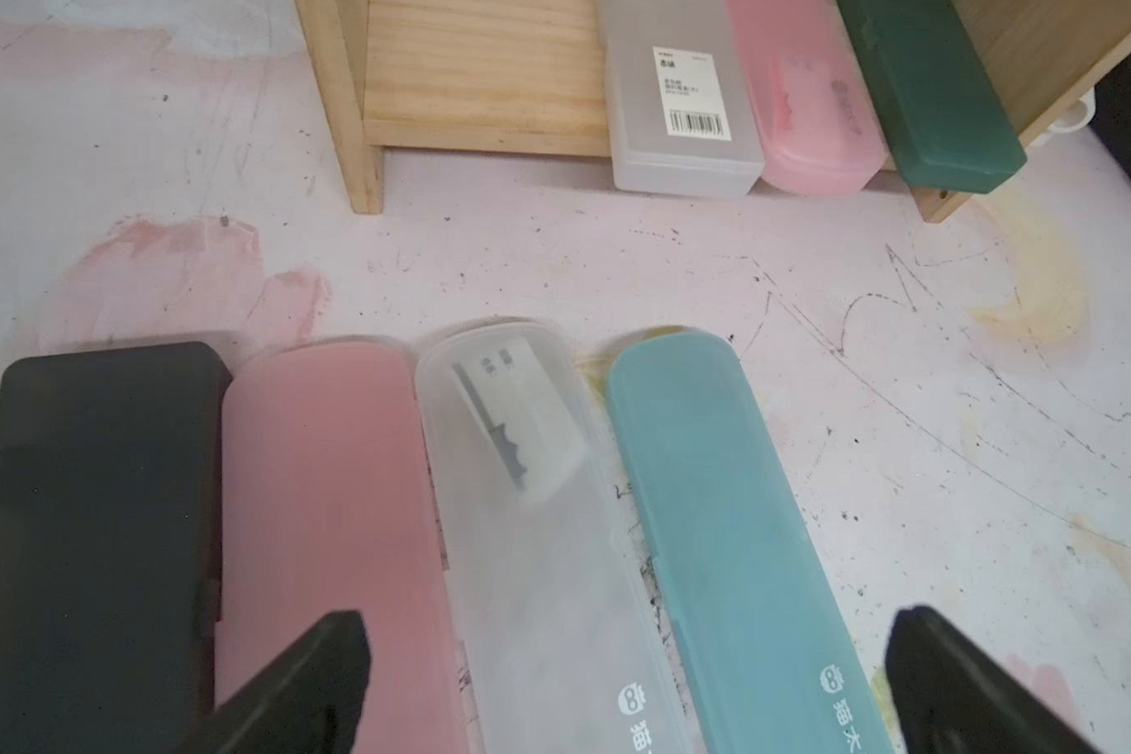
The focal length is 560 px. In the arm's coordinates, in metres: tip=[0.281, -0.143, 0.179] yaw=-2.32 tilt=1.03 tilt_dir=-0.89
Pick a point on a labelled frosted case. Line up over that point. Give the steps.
Labelled frosted case: pixel (575, 692)
Going straight down, the gripper lands at: (543, 668)
Offset right in the image ≈ 0.014 m
Offset up in the image ≈ -0.008 m
Image right, in the arm's axes = (cos(yaw), sin(yaw)) = (cos(-2.32), sin(-2.32)) = (-0.681, -0.732)
Image up, in the arm's axes = (-sin(yaw), cos(yaw)) = (0.732, -0.681)
Move = offset right × image right + offset up × image up = 0.014 × (-0.681, -0.732) + (-0.008) × (0.732, -0.681) = (-0.015, -0.005) m
Target = tip + move = (0.281, -0.143) + (-0.015, -0.005) = (0.266, -0.148) m
Distance to move = √((-0.015)² + (-0.005)²) = 0.016 m
Lined up before moving (within 0.02 m)? 0.016 < 0.02, so yes
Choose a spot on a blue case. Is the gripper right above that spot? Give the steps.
Blue case: pixel (790, 719)
Going straight down, the gripper lands at: (543, 668)
Offset right in the image ≈ 0.105 m
Offset up in the image ≈ -0.018 m
Image right, in the arm's axes = (cos(yaw), sin(yaw)) = (cos(-2.32), sin(-2.32)) = (-0.681, -0.732)
Image up, in the arm's axes = (-sin(yaw), cos(yaw)) = (0.732, -0.681)
Move = offset right × image right + offset up × image up = 0.105 × (-0.681, -0.732) + (-0.018) × (0.732, -0.681) = (-0.085, -0.065) m
Target = tip + move = (0.281, -0.143) + (-0.085, -0.065) = (0.196, -0.208) m
Distance to move = √((-0.085)² + (-0.065)²) = 0.107 m
Lined up (within 0.02 m)? 0.107 ≥ 0.02, so no
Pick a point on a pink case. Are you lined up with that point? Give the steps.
Pink case: pixel (823, 144)
Going straight down, the gripper lands at: (543, 668)
Offset right in the image ≈ 0.123 m
Offset up in the image ≈ 0.221 m
Image right, in the arm's axes = (cos(yaw), sin(yaw)) = (cos(-2.32), sin(-2.32)) = (-0.681, -0.732)
Image up, in the arm's axes = (-sin(yaw), cos(yaw)) = (0.732, -0.681)
Move = offset right × image right + offset up × image up = 0.123 × (-0.681, -0.732) + 0.221 × (0.732, -0.681) = (0.078, -0.241) m
Target = tip + move = (0.281, -0.143) + (0.078, -0.241) = (0.359, -0.384) m
Distance to move = √(0.078² + (-0.241)²) = 0.253 m
Lined up (within 0.02 m)? 0.253 ≥ 0.02, so no
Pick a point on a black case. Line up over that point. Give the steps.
Black case: pixel (73, 675)
Going straight down, the gripper lands at: (543, 668)
Offset right in the image ≈ -0.152 m
Offset up in the image ≈ -0.002 m
Image right, in the arm's axes = (cos(yaw), sin(yaw)) = (cos(-2.32), sin(-2.32)) = (-0.681, -0.732)
Image up, in the arm's axes = (-sin(yaw), cos(yaw)) = (0.732, -0.681)
Move = offset right × image right + offset up × image up = -0.152 × (-0.681, -0.732) + (-0.002) × (0.732, -0.681) = (0.102, 0.113) m
Target = tip + move = (0.281, -0.143) + (0.102, 0.113) = (0.383, -0.030) m
Distance to move = √(0.102² + 0.113²) = 0.152 m
Lined up before moving (within 0.02 m)? 0.152 ≥ 0.02, so no
